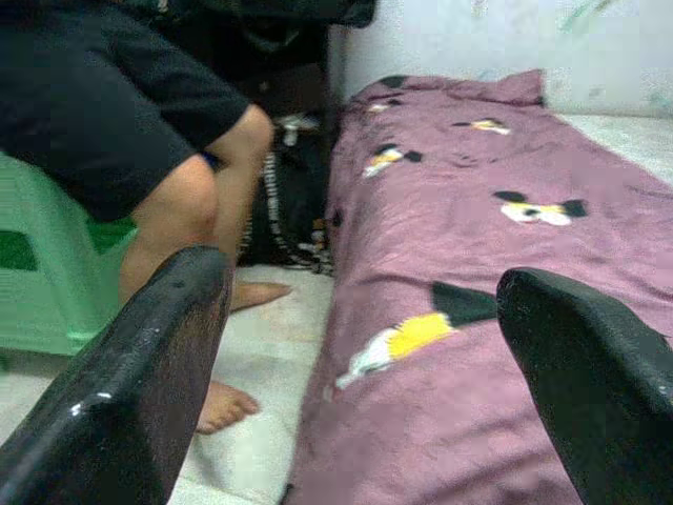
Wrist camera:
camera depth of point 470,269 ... 49 centimeters
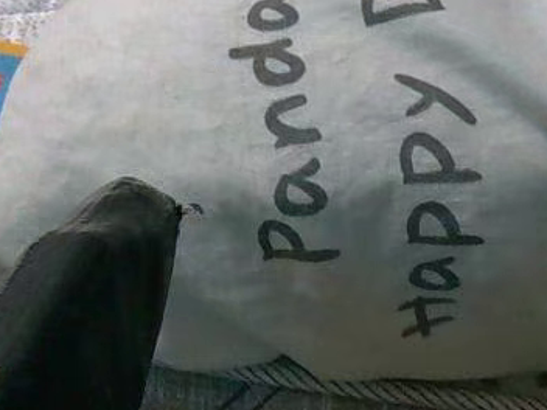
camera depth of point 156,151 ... 18 centimeters
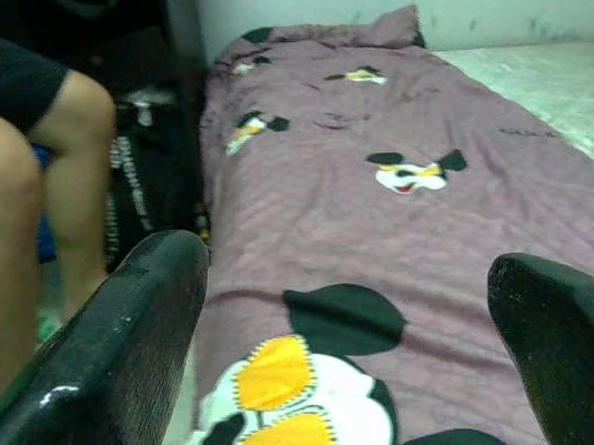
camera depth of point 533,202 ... 50 centimeters
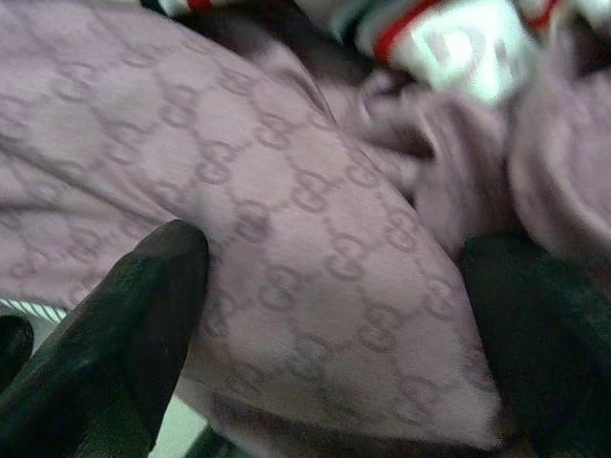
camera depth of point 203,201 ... 9 centimeters
